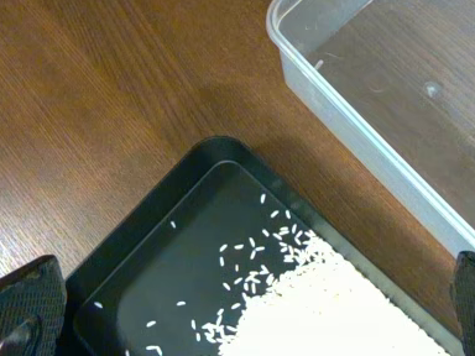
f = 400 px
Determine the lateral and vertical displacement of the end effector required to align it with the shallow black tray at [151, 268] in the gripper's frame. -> It's 7.9 cm to the left and 14.2 cm down.
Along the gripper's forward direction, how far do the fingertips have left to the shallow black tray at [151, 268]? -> 14.5 cm more.
